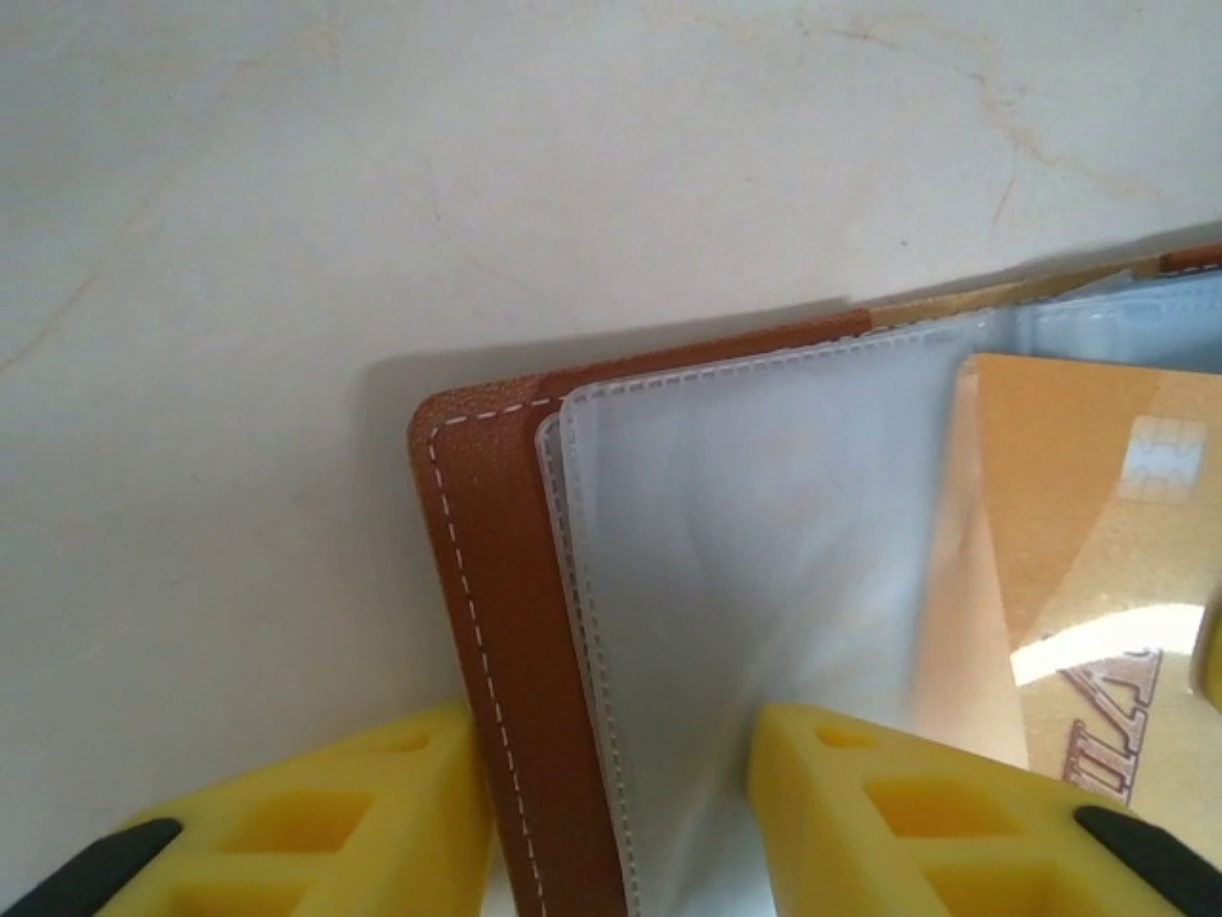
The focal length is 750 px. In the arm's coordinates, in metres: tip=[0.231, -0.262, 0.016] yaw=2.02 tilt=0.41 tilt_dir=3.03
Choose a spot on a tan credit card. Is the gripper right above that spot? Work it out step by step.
Tan credit card: at (1100, 457)
Going straight down, the gripper lands at: (624, 736)
Error right in the picture ≈ 0.059 m
Error up in the picture ≈ 0.034 m
Picture right, in the arm's axes = (cos(yaw), sin(yaw)) = (cos(2.02), sin(2.02)) = (-0.434, 0.901)
Picture up, in the arm's axes = (-sin(yaw), cos(yaw)) = (-0.901, -0.434)
Move = error right × picture right + error up × picture up = 0.059 × (-0.434, 0.901) + 0.034 × (-0.901, -0.434) = (-0.056, 0.038) m
Target = tip + move = (0.231, -0.262) + (-0.056, 0.038) = (0.175, -0.224) m
Length of the move = √((-0.056)² + 0.038²) = 0.068 m
Lined up (within 0.02 m)? 0.068 ≥ 0.02, so no
